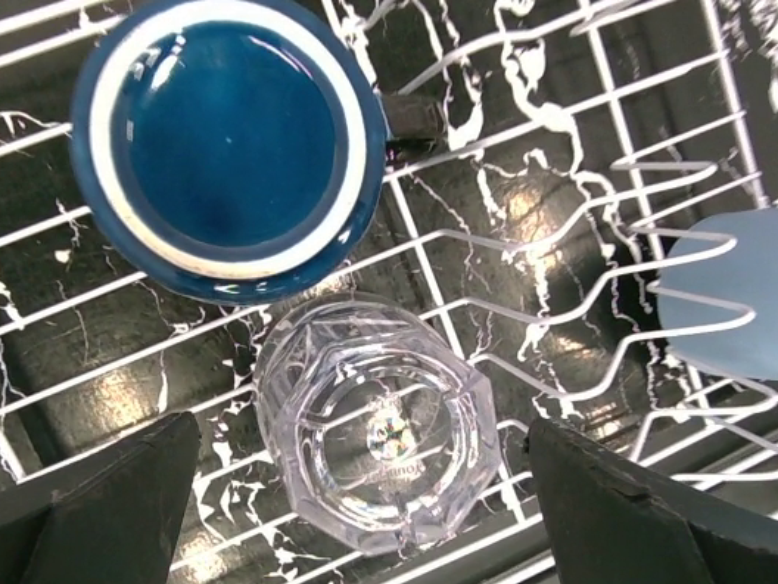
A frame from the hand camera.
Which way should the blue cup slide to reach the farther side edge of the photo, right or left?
right
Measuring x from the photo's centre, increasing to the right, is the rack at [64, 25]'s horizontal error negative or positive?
negative
